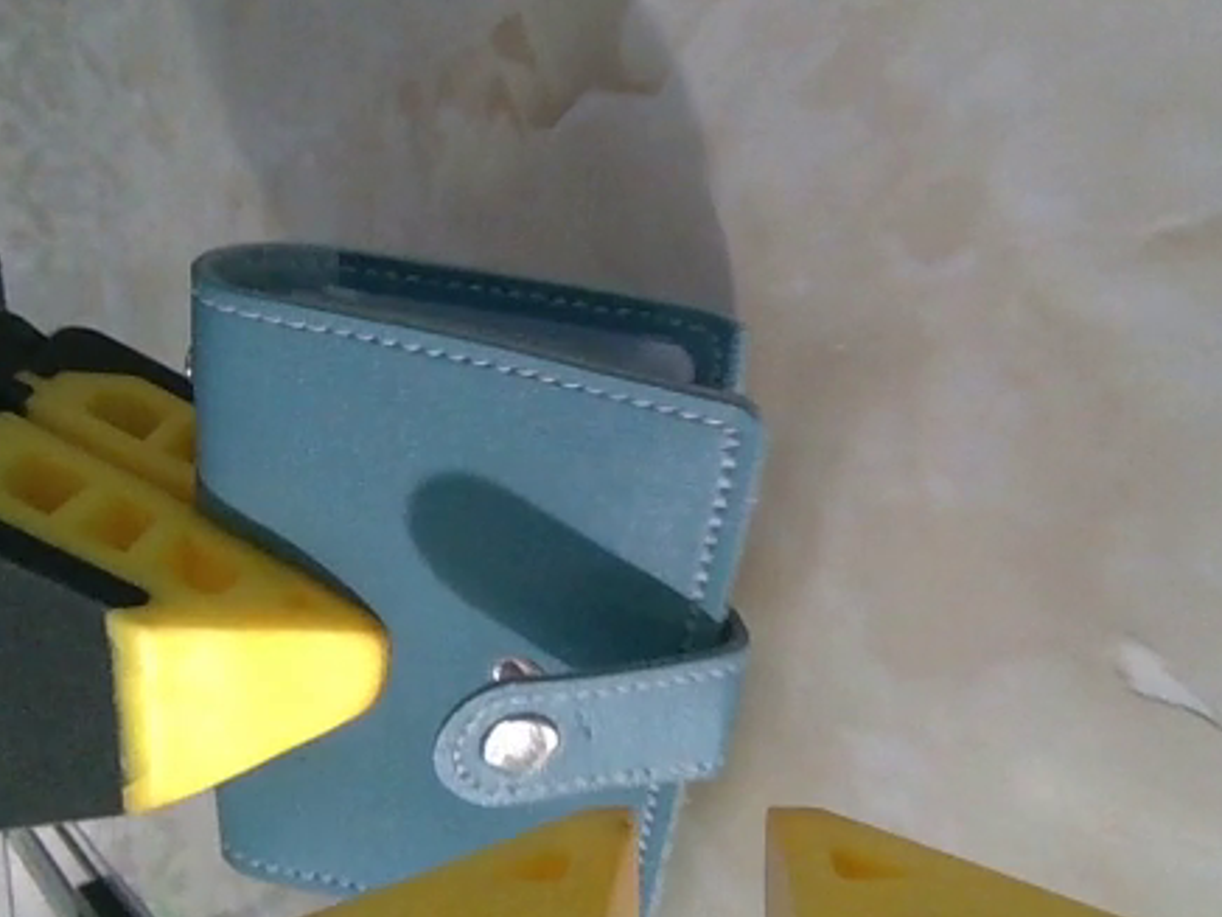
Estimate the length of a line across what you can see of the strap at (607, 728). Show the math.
Actual size ≈ 4.1 cm
Edge pixels: (441, 777), (737, 691)
Apparent size = √((737 - 441)² + (777 - 691)²) = 308 px
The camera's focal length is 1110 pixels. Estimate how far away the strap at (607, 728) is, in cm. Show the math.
Depth = focal length · actual size / apparent size = 1110 · 4.1 / 308 = 14.8 cm
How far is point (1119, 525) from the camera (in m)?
0.116
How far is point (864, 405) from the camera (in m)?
0.140
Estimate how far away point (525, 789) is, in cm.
14.9
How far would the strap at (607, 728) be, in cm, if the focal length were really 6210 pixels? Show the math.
Depth = focal length · actual size / apparent size = 6210 · 4.1 / 308 = 82.7 cm
